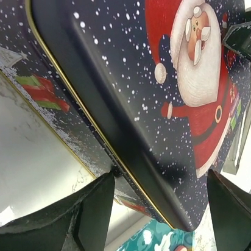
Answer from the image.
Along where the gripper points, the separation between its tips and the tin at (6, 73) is 13 millimetres.
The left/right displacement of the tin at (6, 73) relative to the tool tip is 68 millimetres to the left.
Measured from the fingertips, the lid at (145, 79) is 69 millimetres away.
